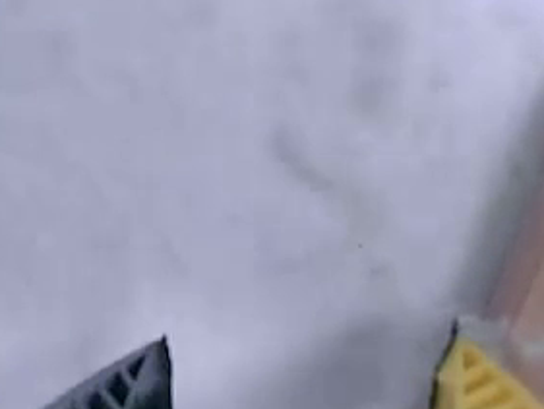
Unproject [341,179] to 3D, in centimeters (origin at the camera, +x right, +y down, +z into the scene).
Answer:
(1.0, -0.4, 12.8)

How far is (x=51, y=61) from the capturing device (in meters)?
0.122

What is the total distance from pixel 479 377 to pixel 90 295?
5.7 cm

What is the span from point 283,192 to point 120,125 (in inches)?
1.01

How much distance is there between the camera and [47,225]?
0.418 feet

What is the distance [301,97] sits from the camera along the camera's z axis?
0.125 m

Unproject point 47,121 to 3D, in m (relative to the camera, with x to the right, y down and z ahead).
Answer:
(-0.032, -0.012, 0.124)

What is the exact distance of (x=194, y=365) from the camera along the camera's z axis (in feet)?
0.439

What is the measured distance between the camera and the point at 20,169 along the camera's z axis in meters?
0.125

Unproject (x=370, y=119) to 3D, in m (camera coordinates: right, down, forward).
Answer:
(0.014, -0.012, 0.126)

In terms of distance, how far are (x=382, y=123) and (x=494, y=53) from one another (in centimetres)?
1.8

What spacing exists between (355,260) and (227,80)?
0.033 meters

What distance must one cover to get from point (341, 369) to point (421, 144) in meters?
0.036

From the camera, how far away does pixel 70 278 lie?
0.425ft

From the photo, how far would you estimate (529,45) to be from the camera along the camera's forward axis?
0.411 feet

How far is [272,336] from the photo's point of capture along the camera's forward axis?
133 millimetres

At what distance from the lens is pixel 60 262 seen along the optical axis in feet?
0.423

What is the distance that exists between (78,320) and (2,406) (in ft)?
0.061
